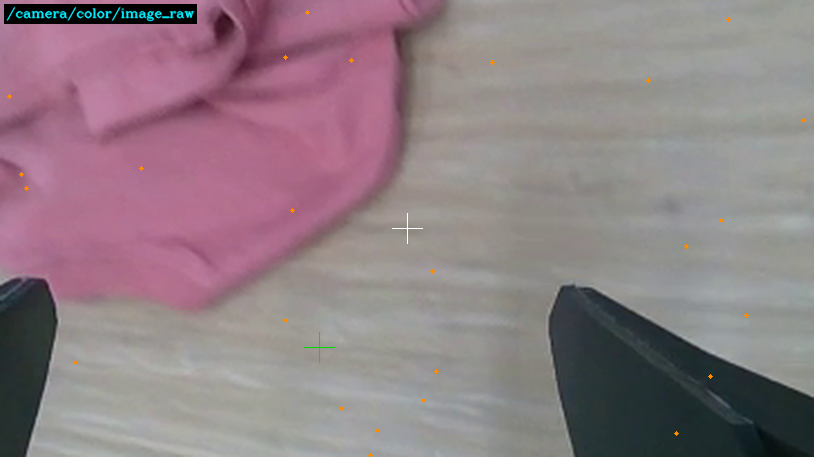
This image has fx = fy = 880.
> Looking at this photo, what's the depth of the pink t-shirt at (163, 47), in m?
0.375 m.
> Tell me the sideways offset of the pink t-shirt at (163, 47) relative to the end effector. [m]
Left 0.061 m.
